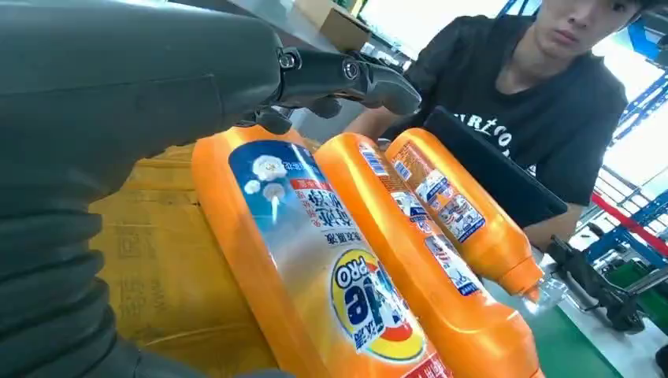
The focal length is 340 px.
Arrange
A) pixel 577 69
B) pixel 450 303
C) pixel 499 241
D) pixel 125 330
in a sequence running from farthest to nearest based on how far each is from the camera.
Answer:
pixel 577 69 → pixel 499 241 → pixel 450 303 → pixel 125 330

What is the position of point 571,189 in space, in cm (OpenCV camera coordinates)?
(48.1, -0.2, 69.2)

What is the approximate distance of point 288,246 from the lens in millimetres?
170

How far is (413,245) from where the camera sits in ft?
0.788

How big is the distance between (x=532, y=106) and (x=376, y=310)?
714 millimetres

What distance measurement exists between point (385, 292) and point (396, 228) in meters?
0.078

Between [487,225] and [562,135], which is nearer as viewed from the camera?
[487,225]

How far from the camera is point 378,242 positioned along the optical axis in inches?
9.73

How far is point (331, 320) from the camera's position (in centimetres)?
15.3

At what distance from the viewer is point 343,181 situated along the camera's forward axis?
0.276m

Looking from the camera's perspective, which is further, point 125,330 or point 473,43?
point 473,43

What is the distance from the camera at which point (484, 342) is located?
20.4 centimetres

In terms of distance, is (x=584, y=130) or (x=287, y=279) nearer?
(x=287, y=279)

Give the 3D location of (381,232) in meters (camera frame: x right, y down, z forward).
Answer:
(0.031, 0.031, 0.248)

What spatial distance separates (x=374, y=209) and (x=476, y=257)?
224 mm

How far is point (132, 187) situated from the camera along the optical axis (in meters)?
0.217

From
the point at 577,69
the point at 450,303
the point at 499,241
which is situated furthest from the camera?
the point at 577,69

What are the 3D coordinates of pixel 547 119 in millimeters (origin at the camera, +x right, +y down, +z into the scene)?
(436, -149, 699)

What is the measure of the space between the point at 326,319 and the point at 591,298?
0.644 m

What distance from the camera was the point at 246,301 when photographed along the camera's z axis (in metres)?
0.195

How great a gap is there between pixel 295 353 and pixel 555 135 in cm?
74.3

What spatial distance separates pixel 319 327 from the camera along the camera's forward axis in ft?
0.501

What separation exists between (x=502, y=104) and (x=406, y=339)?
2.350ft
